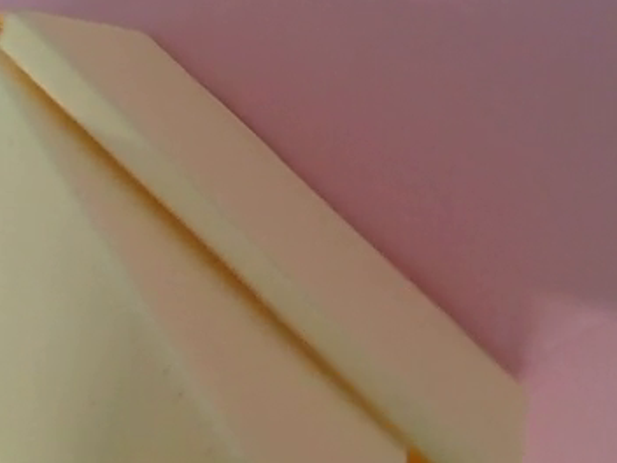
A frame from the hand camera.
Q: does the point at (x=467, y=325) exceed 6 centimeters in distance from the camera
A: yes
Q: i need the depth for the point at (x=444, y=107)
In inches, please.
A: 5.1 inches.
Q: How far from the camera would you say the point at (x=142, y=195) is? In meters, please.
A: It's roughly 0.103 meters from the lens.
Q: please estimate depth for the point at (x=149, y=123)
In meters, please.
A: It's about 0.108 meters away.
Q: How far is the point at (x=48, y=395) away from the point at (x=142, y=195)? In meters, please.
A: 0.033 meters
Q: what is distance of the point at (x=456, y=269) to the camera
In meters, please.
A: 0.134 meters.
